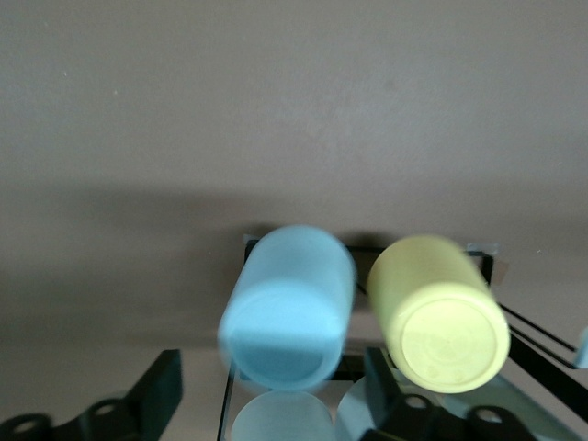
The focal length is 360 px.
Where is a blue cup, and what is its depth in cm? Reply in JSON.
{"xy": [288, 308], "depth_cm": 15.9}
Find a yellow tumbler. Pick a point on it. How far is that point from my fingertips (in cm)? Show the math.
Where the fingertips would meet: at (274, 359), depth ≈ 16.4 cm
Yellow tumbler: at (439, 314), depth ≈ 16.7 cm
Forward = object depth - fingertip depth = 16.7 - 16.4 = 0.3 cm
Right of the fingertips ≈ 7.8 cm
Down from the fingertips ≈ -2.0 cm
Distance = √(forward² + right² + down²) = √(0.3² + 7.8² + (-2.0)²) = 8.1 cm
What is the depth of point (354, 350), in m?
0.346
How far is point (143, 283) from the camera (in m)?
0.317
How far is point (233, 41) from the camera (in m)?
0.285
